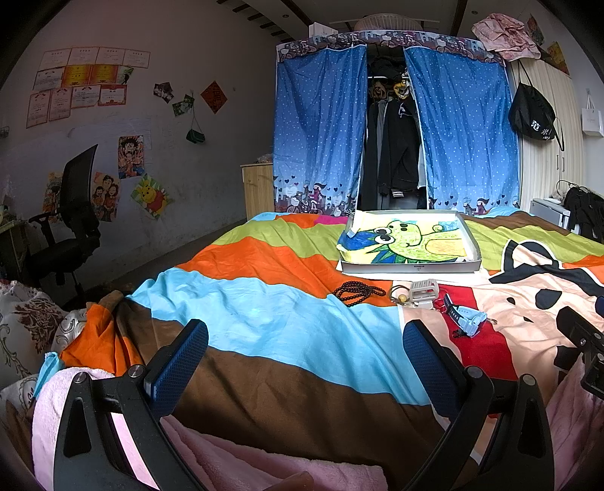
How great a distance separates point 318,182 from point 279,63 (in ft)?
3.093

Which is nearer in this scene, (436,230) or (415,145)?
(436,230)

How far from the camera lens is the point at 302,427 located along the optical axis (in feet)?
0.630

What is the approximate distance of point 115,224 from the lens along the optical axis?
4.602ft

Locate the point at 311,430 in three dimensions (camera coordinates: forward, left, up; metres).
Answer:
(0.189, -0.009, -0.182)

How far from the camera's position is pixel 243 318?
0.370m

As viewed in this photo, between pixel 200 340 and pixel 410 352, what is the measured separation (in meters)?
0.100

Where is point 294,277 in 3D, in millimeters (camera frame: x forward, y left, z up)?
(512, 20, -51)

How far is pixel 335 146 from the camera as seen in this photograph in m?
1.286

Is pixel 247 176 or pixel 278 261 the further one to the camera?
pixel 247 176

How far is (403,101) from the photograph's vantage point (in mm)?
1124

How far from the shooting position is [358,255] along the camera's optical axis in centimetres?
57.8

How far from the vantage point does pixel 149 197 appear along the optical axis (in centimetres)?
166.2

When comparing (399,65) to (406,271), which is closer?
(406,271)

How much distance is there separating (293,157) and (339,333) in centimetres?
133.0

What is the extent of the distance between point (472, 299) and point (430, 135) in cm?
105.9

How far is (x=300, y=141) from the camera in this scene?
4.545ft
